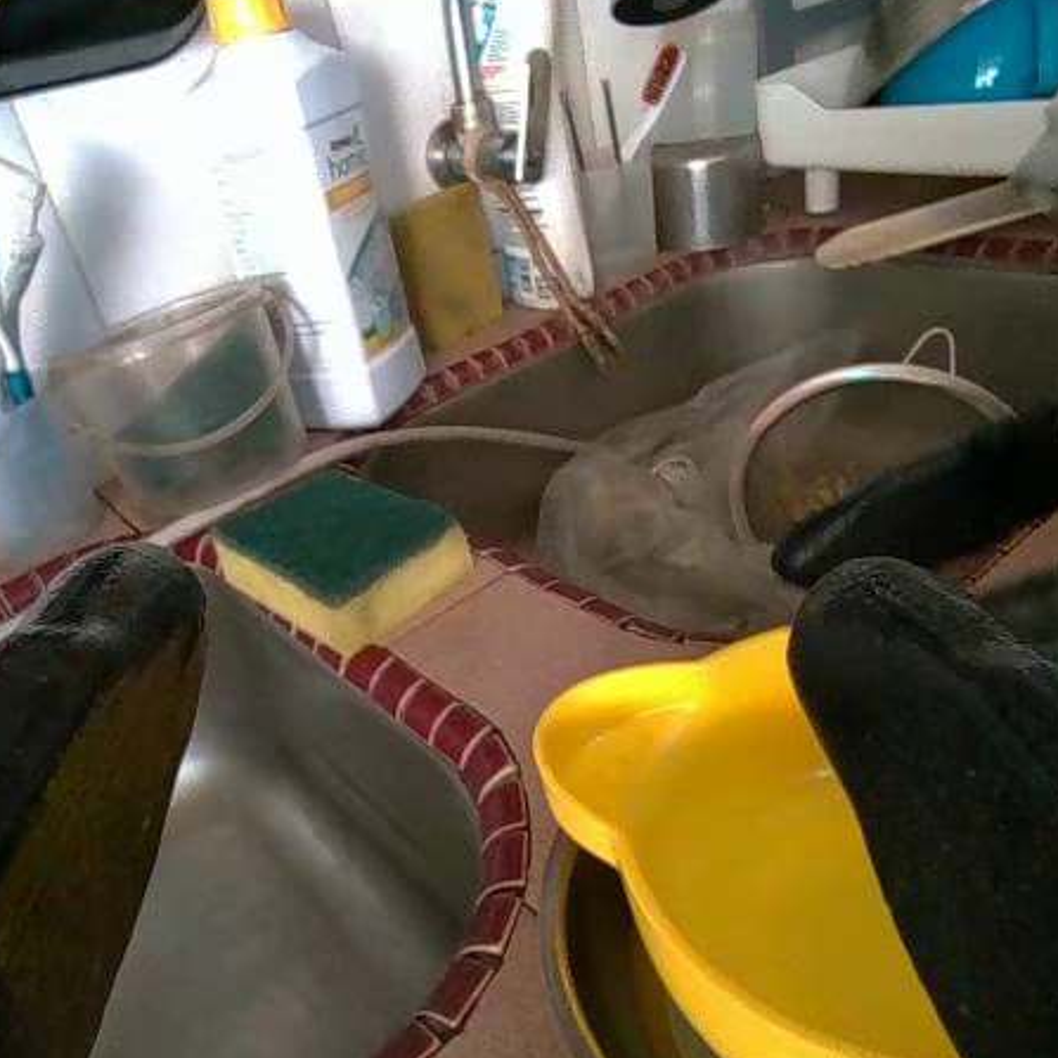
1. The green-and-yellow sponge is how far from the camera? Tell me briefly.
From where the picture was taken, the green-and-yellow sponge is about 0.376 m away.
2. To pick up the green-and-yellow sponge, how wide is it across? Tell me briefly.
To grasp the green-and-yellow sponge, the gripper must open about 0.084 m.
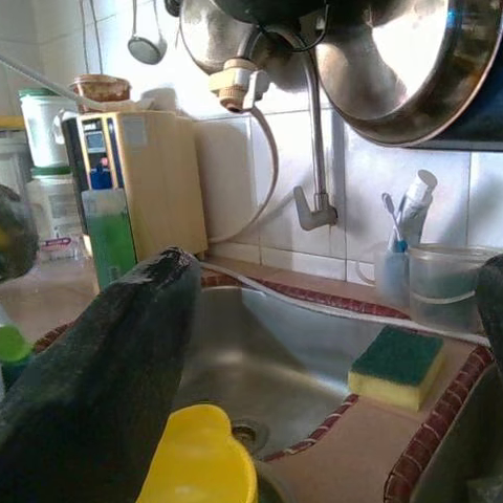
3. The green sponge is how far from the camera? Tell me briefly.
From where the picture was taken, the green sponge is about 0.376 m away.
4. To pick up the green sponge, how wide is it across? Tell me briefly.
To grasp the green sponge, the gripper must open about 0.070 m.
